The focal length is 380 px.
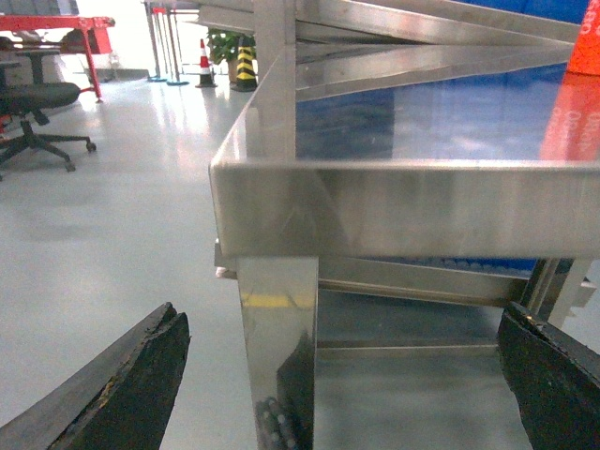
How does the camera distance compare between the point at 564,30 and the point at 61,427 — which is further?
the point at 564,30

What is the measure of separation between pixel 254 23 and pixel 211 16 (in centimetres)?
10.3

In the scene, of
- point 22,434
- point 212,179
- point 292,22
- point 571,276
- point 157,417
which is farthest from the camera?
point 571,276

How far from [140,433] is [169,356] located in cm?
1.7

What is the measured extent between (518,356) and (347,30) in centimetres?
69.6

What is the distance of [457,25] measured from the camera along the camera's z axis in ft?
2.14

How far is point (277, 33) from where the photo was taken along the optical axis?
2.061 feet

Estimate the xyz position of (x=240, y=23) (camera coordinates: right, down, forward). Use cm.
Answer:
(-11.7, -37.0, 65.9)

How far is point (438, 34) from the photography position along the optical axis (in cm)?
66.6

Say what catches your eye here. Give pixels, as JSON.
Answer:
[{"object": "traffic cone", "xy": [203, 66]}, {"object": "office chair", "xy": [37, 103]}, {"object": "table leg", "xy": [277, 347]}]

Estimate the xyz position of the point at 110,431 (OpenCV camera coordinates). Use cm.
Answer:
(-3.6, 3.6, 6.8)

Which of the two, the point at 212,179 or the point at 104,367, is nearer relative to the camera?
the point at 104,367

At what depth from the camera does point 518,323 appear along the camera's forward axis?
0.09 meters

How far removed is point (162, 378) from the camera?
8.5cm

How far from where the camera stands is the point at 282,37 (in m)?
0.63

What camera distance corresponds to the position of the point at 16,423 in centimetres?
6.0

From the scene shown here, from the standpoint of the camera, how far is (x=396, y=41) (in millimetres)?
689
